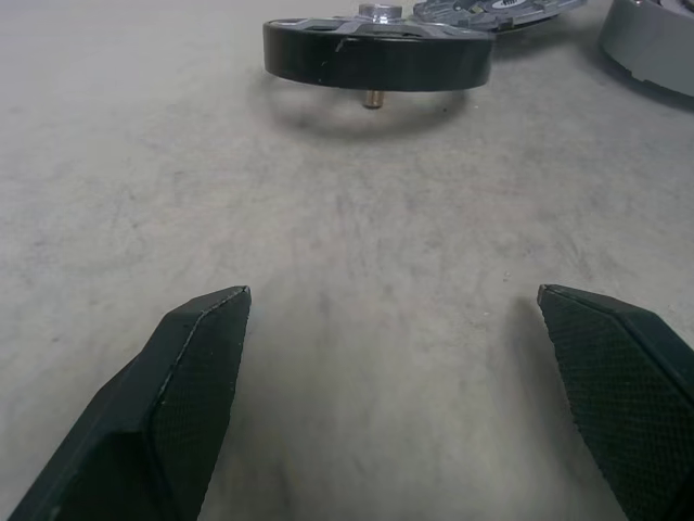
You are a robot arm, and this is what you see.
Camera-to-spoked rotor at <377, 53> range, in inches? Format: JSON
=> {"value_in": 4}
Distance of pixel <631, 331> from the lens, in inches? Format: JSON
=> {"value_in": 3}
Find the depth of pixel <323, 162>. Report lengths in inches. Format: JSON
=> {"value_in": 5}
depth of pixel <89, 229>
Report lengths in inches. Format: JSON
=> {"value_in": 4}
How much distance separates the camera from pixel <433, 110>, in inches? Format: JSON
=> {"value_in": 6}
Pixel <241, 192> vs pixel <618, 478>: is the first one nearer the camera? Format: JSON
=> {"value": false}
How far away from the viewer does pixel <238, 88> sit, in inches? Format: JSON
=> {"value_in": 6}
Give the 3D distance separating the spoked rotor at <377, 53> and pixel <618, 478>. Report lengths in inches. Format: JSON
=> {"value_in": 4}
